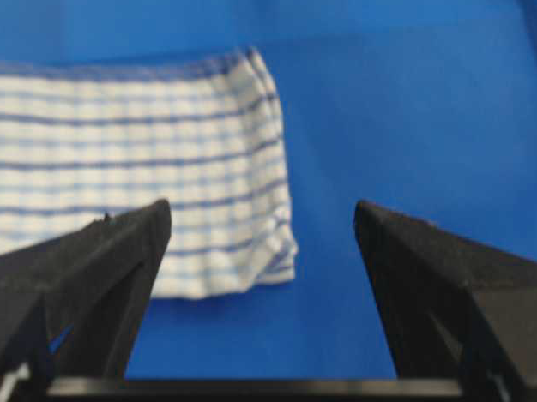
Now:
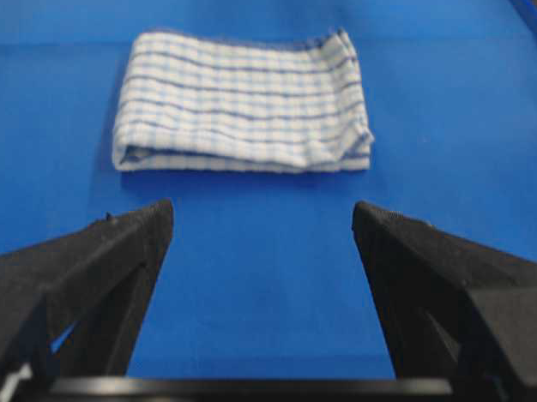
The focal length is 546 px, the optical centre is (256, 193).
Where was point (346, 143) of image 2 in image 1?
[258, 265]
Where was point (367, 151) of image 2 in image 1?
[289, 263]
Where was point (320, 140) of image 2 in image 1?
[225, 248]
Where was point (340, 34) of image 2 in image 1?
[250, 58]
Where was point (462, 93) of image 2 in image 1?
[422, 129]
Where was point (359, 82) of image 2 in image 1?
[279, 138]
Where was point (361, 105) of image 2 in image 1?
[282, 188]
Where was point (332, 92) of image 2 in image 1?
[243, 153]
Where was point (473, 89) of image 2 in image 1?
[436, 120]
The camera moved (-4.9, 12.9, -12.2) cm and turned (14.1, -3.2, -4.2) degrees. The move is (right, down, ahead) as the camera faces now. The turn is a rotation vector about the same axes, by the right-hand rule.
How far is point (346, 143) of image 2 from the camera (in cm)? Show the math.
In image 1: (258, 265)
Lens distortion: small
With the camera's turn undone = (258, 265) rotated by (-14.1, 3.2, 4.2) degrees = (279, 411)
Parallax in y = 411 - 143 = 268 px
Pixels from centre = 411 - 193 = 218 px
Depth = (focal length × move down - pixels from centre × move ahead) / parallax = (546 × 12.9 - 218 × (-12.2)) / 268 = (7043.4 - (-2659.6)) / 268 = 9703 / 268 = 36.2 cm
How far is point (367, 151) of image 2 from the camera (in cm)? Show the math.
In image 1: (289, 263)
Lens distortion: small
With the camera's turn undone = (289, 263) rotated by (-14.1, 3.2, 4.2) degrees = (312, 411)
Parallax in y = 411 - 151 = 260 px
Pixels from centre = 411 - 193 = 218 px
Depth = (focal length × move down - pixels from centre × move ahead) / parallax = (546 × 12.9 - 218 × (-12.2)) / 260 = (7043.4 - (-2659.6)) / 260 = 9703 / 260 = 37.3 cm
